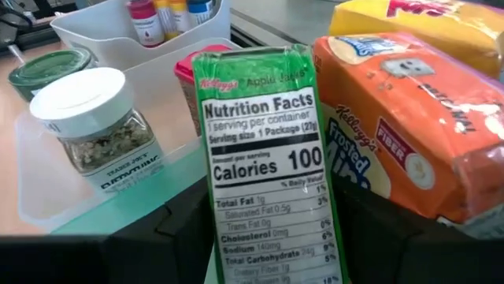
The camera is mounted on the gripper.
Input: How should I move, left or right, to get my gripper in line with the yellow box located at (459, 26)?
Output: right
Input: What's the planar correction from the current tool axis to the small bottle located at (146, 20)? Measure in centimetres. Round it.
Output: left 15 cm; up 9 cm
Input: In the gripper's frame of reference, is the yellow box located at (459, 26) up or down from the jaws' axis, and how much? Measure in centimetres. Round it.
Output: up 6 cm
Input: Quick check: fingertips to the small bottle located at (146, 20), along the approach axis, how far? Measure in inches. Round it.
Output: 11 in
